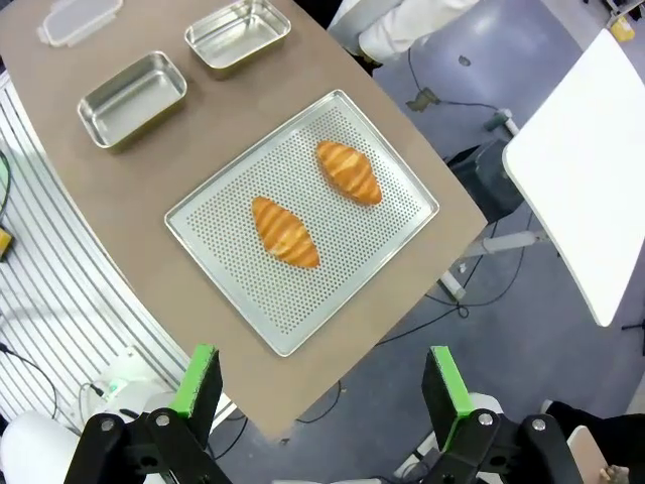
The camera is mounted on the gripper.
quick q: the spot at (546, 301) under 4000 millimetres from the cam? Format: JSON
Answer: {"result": true}
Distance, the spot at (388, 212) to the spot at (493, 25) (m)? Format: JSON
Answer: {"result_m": 2.278}
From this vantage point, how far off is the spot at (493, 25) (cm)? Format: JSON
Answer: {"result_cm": 202.1}
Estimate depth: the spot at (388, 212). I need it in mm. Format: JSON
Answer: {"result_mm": 663}
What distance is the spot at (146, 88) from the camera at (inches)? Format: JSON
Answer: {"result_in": 22.8}
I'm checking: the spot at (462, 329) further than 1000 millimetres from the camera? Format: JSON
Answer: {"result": true}
